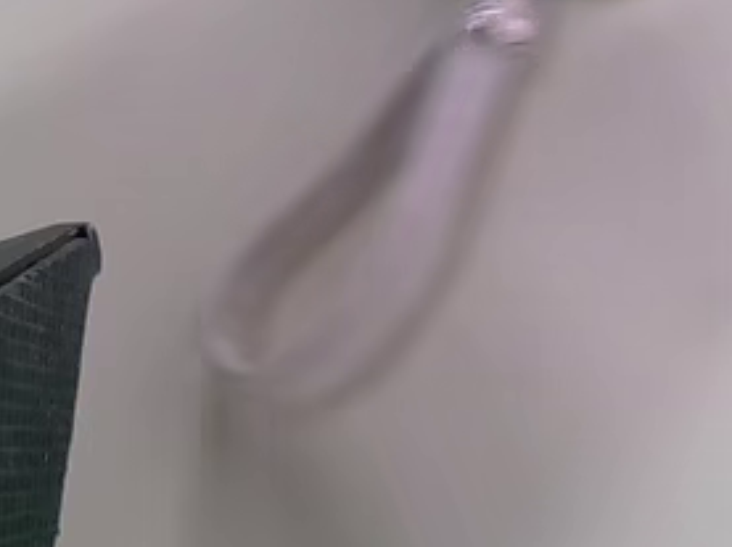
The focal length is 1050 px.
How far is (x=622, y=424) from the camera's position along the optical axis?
11.6 cm

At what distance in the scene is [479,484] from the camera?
11.9 centimetres

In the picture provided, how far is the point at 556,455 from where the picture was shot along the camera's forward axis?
0.386 feet

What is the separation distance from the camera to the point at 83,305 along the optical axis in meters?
0.101
